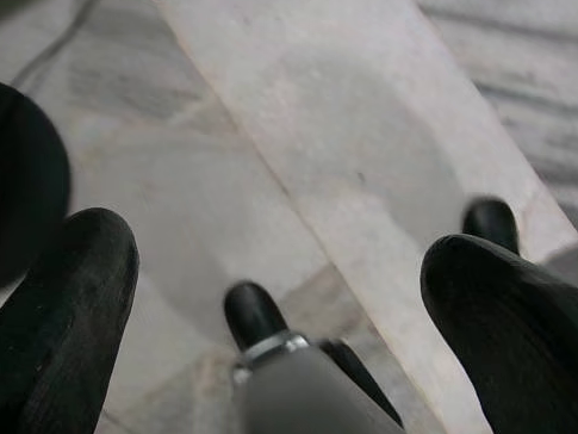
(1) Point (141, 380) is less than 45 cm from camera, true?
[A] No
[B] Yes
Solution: A
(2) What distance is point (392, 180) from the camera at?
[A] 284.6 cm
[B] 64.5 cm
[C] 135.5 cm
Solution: B
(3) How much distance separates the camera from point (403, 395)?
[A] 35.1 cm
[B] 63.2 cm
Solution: B
